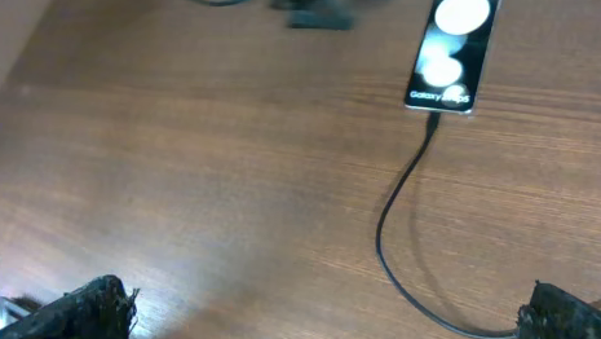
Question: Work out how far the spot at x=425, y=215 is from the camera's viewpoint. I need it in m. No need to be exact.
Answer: 0.38 m

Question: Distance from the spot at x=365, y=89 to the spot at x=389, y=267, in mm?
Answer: 195 mm

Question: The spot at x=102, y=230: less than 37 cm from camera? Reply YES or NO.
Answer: NO

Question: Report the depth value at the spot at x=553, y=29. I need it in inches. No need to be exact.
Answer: 15 in

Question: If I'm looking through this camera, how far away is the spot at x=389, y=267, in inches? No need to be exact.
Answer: 15 in

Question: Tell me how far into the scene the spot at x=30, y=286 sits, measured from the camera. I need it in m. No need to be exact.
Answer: 0.60 m

